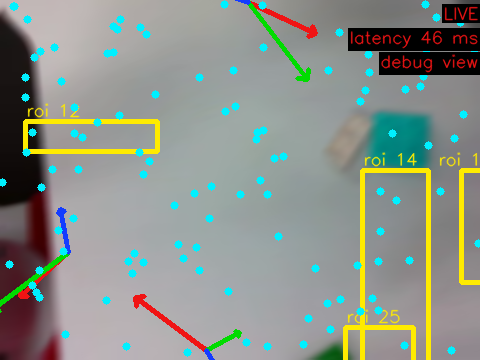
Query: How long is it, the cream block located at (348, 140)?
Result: Roughly 3.4 cm.
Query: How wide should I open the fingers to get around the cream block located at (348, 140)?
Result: Roughly 1.5 cm.
